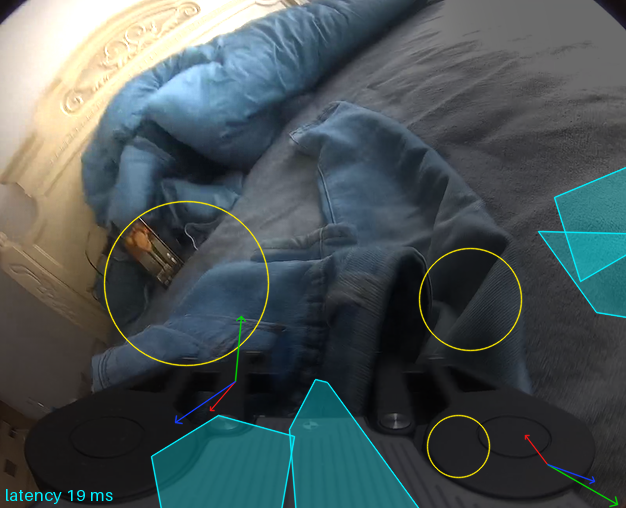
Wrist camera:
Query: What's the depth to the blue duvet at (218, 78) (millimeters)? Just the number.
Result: 486
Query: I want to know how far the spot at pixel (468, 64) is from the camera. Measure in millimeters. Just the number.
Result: 261
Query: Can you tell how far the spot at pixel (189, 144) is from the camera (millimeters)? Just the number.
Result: 510
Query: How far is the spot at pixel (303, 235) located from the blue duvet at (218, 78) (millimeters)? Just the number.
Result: 457
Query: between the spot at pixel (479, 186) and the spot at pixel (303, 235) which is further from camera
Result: spot at pixel (303, 235)
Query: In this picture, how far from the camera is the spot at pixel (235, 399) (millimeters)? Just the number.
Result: 66
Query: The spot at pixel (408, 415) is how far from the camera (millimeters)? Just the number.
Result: 61
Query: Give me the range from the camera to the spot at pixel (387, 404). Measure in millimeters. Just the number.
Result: 67
